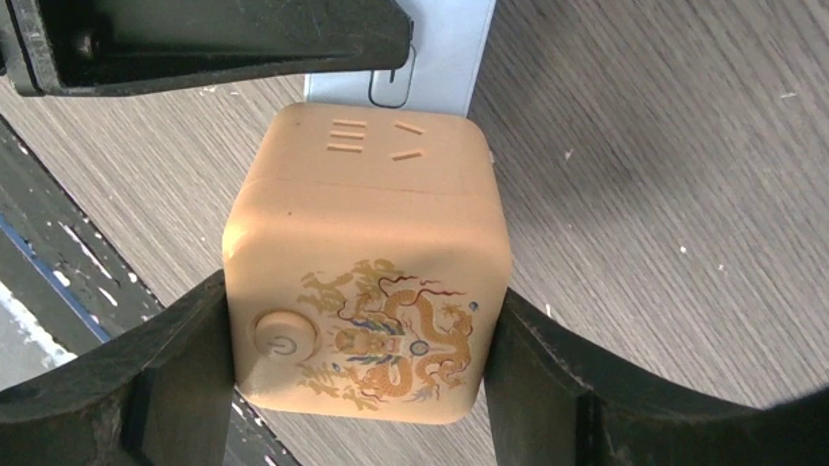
The range from the camera to the tan cube plug at (365, 248) is 11 centimeters.
The true width of the tan cube plug at (365, 248) is 5 centimeters.
